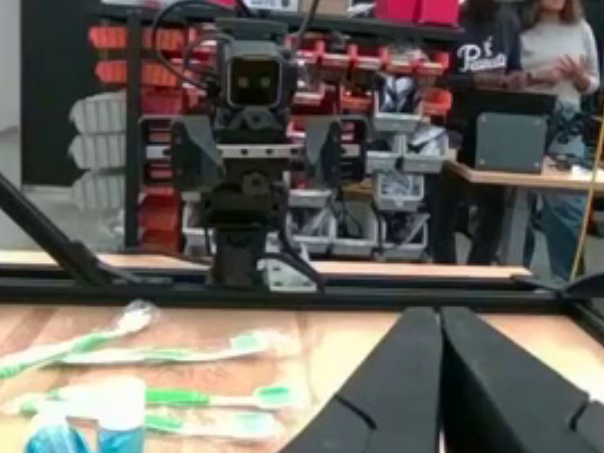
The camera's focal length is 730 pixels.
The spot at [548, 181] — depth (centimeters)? I'd say 229.6 cm.
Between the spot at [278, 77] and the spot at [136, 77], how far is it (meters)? Roughly 2.070 m.
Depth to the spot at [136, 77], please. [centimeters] Estimated at 256.5 cm.
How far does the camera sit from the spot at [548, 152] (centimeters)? About 260.4 cm from the camera.
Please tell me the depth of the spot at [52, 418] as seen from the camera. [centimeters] Roughly 52.3 cm from the viewpoint.
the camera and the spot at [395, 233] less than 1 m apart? no
